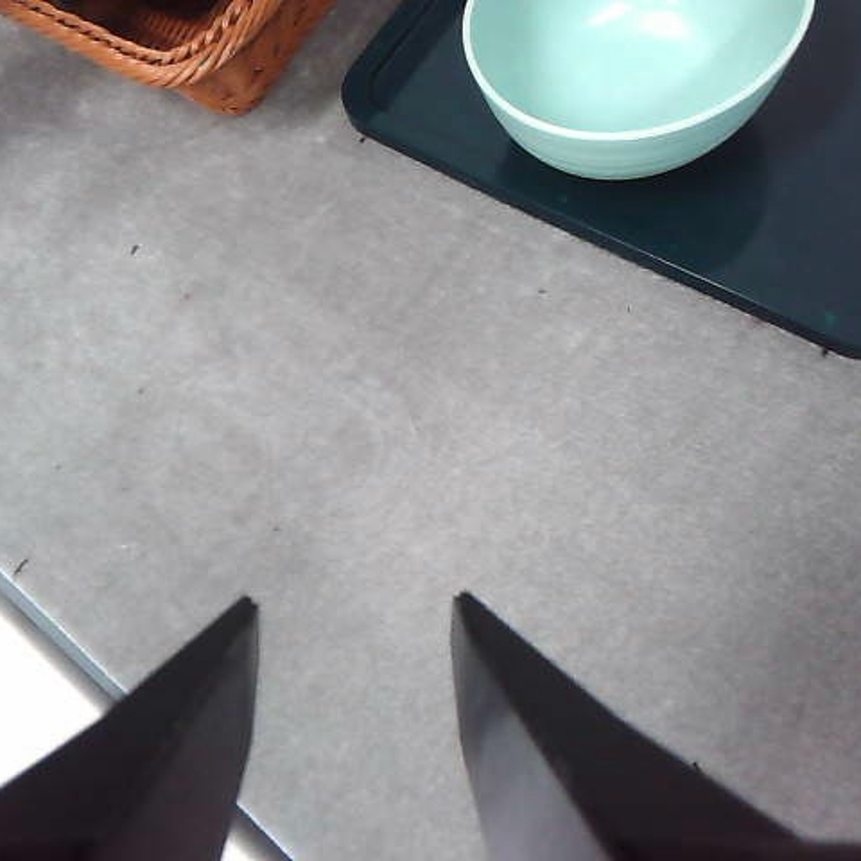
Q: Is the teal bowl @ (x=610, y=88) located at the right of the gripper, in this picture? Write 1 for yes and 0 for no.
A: 1
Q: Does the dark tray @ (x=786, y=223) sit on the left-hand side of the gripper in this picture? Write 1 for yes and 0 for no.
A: 0
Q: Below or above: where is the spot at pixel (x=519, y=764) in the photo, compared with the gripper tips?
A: below
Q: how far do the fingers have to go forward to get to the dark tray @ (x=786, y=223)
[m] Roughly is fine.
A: roughly 0.21 meters
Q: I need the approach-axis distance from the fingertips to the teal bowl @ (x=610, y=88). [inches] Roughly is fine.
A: roughly 11 inches
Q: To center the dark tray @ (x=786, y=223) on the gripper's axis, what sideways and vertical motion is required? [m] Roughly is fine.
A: 0.16 meters right, then 0.03 meters up
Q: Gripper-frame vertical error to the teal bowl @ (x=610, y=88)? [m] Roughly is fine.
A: 0.08 meters up
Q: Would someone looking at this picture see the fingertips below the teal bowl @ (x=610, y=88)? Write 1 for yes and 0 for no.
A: 1
